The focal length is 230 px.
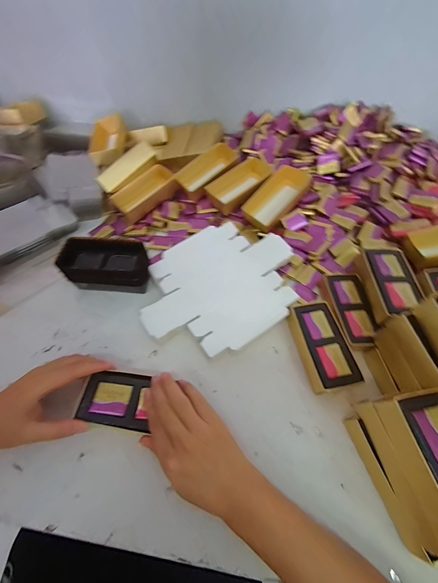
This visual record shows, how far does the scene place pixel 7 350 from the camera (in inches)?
12.36

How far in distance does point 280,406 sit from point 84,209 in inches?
18.61

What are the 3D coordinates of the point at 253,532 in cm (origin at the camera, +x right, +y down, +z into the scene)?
(3.1, 21.6, 20.8)

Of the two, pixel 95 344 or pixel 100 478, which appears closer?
pixel 100 478

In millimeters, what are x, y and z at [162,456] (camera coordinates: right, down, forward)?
(-52, 151, 213)

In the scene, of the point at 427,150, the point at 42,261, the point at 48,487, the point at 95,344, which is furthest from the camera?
the point at 427,150

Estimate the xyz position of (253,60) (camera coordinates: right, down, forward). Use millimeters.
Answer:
(73, -487, 490)

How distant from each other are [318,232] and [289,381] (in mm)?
269

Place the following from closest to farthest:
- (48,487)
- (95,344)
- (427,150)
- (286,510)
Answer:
1. (286,510)
2. (48,487)
3. (95,344)
4. (427,150)

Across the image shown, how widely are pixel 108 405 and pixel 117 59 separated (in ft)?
2.82

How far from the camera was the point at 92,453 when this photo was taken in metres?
0.26

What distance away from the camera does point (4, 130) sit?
463 mm

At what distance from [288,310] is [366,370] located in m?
0.13

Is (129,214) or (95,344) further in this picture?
(129,214)

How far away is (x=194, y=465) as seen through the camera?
0.676 feet

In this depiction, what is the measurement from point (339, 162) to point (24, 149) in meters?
0.63

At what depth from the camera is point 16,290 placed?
0.36 m

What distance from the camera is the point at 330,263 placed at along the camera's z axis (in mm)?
394

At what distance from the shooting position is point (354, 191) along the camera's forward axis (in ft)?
1.43

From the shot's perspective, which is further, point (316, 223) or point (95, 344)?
point (316, 223)

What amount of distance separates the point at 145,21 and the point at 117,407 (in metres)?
0.78

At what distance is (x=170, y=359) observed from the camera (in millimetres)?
317

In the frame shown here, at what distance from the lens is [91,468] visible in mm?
252
